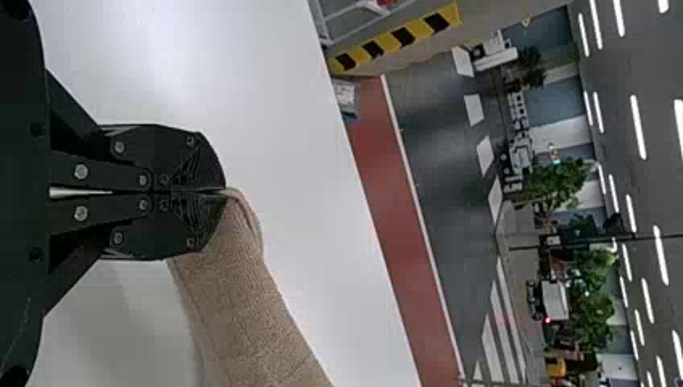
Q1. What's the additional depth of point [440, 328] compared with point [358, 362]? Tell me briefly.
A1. Roughly 2.72m.

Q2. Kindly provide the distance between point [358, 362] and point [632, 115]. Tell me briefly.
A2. Best guess: 8.93m.

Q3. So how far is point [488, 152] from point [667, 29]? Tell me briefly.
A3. 3.33m or so.

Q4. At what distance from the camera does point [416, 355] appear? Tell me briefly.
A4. About 2.66m from the camera.

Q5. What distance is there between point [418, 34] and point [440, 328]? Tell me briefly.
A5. Straight line: 2.49m.

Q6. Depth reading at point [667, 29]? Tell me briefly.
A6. Somewhere near 4.64m.

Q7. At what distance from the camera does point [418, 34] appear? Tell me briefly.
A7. Its depth is about 1.89m.

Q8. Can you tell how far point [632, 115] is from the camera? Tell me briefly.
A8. 6.96m from the camera.

